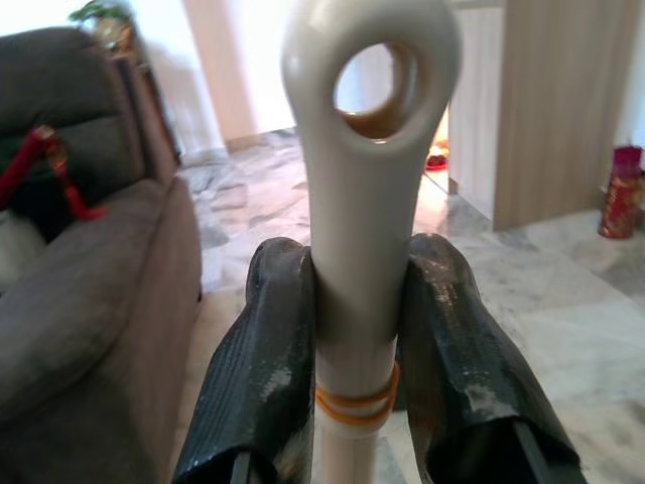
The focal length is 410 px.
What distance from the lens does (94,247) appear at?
79.5cm

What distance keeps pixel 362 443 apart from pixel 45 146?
0.89 m

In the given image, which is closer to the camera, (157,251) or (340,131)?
(340,131)

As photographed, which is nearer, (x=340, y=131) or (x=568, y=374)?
(x=340, y=131)

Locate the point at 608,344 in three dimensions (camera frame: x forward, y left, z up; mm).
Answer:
(984, -683, -253)

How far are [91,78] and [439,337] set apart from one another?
1.10 metres

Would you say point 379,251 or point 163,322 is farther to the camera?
point 163,322

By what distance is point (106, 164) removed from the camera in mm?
946

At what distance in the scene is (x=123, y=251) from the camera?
31.59 inches

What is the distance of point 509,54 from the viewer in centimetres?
119.3

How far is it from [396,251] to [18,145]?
1092 millimetres

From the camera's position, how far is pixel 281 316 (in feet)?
0.22

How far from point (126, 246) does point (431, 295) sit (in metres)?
0.85

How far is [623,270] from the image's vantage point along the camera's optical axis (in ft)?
3.98

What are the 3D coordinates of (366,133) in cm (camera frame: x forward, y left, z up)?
(7.0, -0.7, 1.8)

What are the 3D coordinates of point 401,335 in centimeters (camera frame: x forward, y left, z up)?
(8.3, -1.5, -1.9)

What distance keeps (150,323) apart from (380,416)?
80.7cm

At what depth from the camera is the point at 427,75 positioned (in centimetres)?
6.3

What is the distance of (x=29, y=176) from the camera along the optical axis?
819 mm

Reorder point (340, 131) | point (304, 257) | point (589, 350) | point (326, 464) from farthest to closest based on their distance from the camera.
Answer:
1. point (589, 350)
2. point (326, 464)
3. point (304, 257)
4. point (340, 131)

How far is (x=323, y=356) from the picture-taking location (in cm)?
9.6

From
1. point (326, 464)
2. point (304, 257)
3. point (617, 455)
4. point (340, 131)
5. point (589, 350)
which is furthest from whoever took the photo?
point (589, 350)

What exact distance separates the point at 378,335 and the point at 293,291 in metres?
0.03
